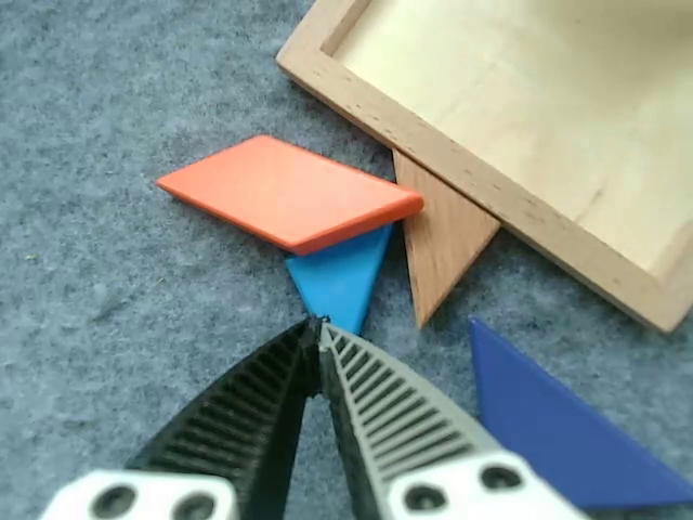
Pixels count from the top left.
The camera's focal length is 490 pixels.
For this image, determine the depth of point (125, 172). Measure in inches. Return JSON.
Answer:
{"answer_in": 5.7}
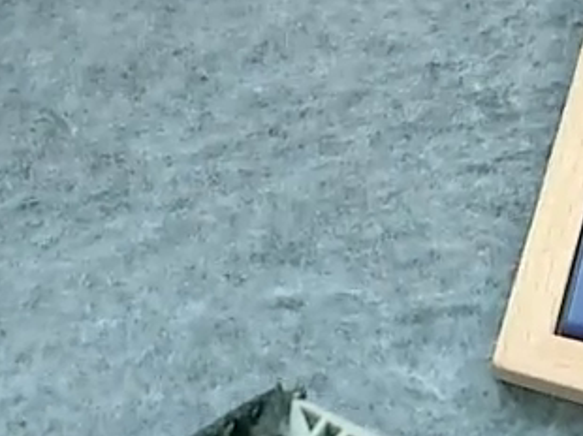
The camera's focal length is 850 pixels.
For this image, determine the depth of point (117, 401). Measure in inches. Return JSON.
Answer:
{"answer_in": 7.1}
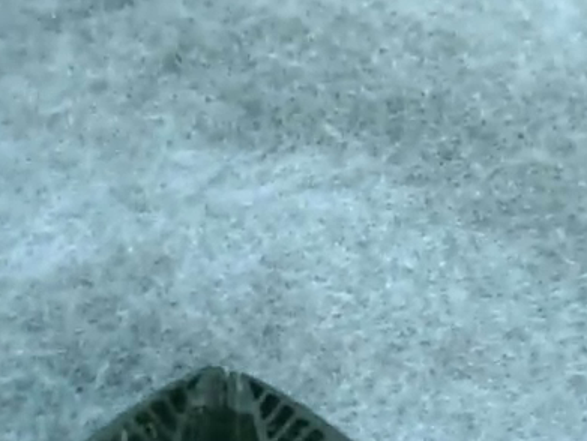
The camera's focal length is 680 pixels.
For this image, determine the depth of point (170, 330). Measure in inches. Return JSON.
Answer:
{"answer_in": 5.8}
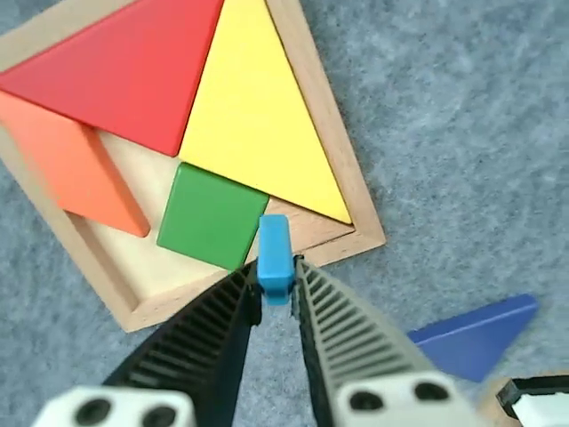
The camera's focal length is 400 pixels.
For this image, determine the depth of point (504, 406). Measure in inches. Return JSON.
Answer:
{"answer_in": 7.8}
